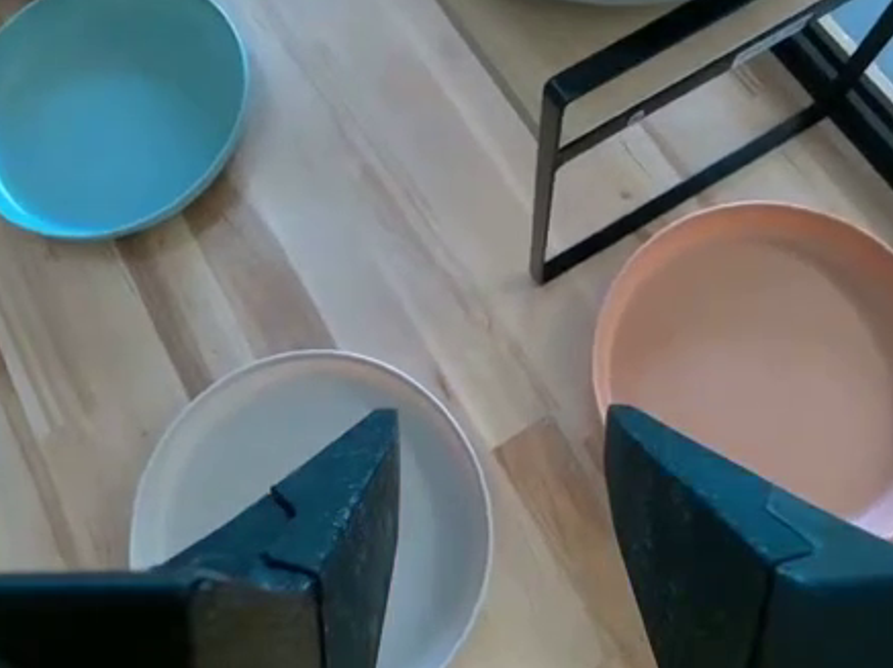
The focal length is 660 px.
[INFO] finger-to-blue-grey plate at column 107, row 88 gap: 17.1 inches.
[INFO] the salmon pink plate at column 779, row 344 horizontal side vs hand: Right.
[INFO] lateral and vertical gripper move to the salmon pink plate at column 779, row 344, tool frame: Right by 6.8 inches; down by 3.3 inches.
